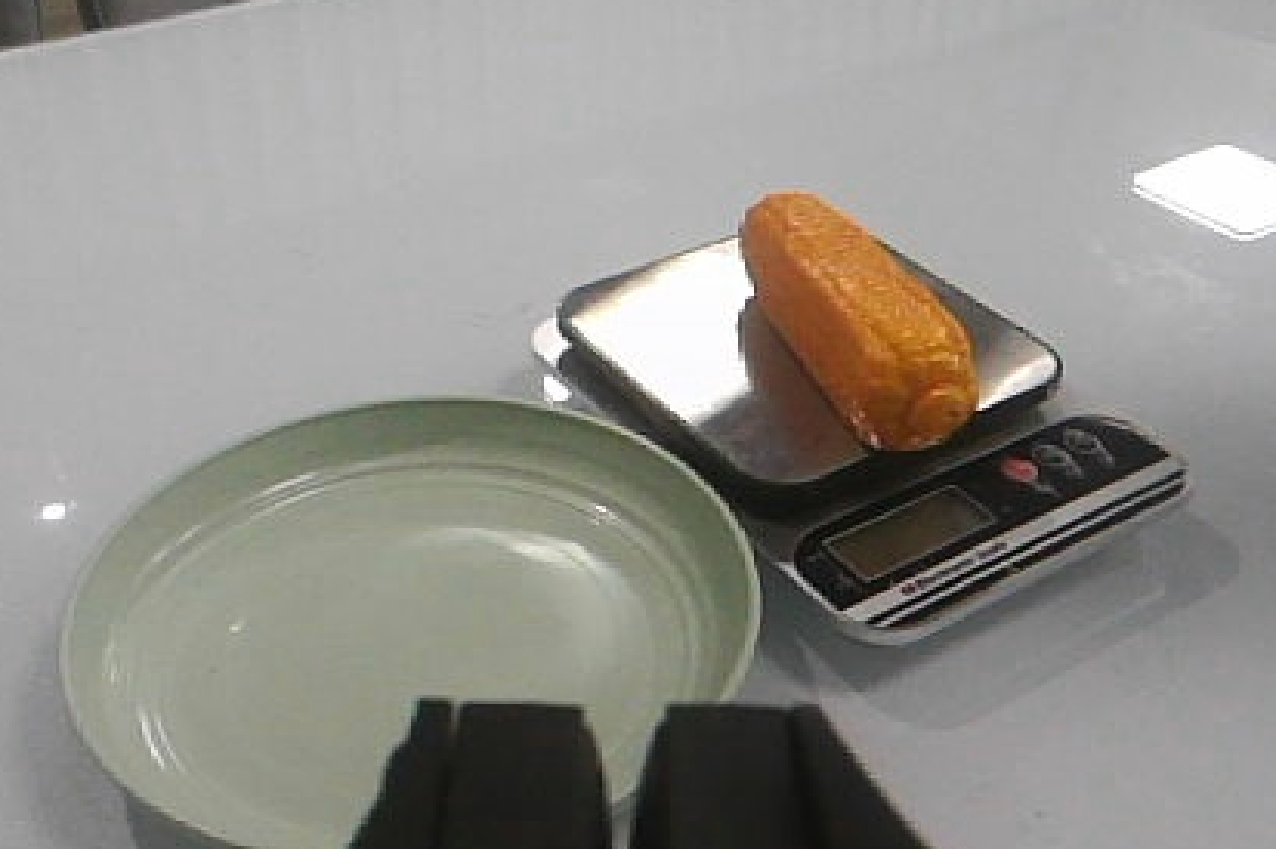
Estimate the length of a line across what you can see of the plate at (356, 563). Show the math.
Real span: about 19.5 cm
Edge pixels: (65, 692), (748, 548)
Apparent span = sqrt((748 - 65)^2 + (692 - 548)^2) = 698 px
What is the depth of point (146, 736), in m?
0.414
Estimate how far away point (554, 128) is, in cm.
76.8
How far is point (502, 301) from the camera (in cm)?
63.1
